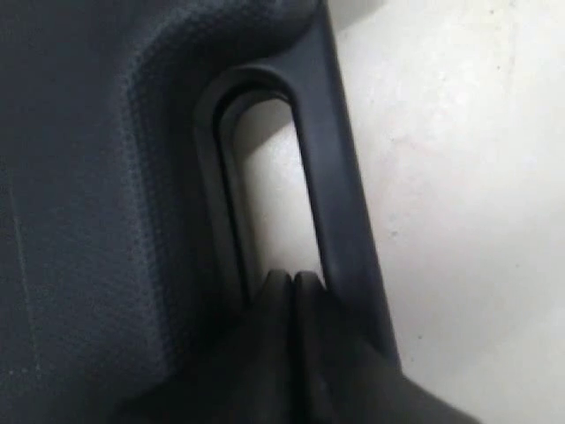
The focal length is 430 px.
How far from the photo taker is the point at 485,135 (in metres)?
0.130

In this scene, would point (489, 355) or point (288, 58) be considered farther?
point (489, 355)

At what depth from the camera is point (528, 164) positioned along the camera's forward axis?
12.9cm

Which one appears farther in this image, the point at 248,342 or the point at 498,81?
the point at 498,81

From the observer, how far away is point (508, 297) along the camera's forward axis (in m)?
0.134

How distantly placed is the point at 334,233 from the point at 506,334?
0.072 metres

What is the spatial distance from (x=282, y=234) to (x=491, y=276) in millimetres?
65

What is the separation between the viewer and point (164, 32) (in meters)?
0.090

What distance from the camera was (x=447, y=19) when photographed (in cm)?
13.0

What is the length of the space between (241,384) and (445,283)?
0.302ft

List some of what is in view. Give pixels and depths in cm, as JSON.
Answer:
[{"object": "handle bar", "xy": [340, 203], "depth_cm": 10.4}]

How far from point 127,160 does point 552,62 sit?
0.119m

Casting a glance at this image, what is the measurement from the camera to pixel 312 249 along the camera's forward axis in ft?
0.448

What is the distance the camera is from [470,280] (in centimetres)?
13.5

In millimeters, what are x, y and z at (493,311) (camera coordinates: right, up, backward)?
(65, -36, -134)

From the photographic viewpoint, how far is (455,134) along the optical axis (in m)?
0.132

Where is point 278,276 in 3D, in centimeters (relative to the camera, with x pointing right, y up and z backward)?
(-0.1, -2.1, -11.1)

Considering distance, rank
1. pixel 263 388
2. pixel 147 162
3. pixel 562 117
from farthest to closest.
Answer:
pixel 562 117, pixel 147 162, pixel 263 388
